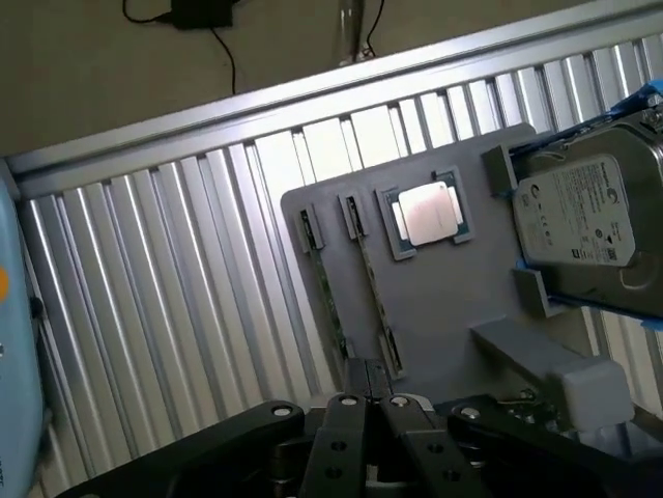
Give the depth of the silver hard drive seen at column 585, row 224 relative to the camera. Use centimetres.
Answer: 23.1 centimetres.
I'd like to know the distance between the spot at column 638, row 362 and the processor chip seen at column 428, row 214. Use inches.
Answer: 8.6 inches.
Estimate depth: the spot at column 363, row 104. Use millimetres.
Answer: 326 millimetres.
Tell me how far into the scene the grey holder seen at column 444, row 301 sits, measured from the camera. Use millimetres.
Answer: 321 millimetres.
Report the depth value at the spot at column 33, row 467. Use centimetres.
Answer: 30.7 centimetres.
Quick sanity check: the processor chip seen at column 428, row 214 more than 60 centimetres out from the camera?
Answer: No.
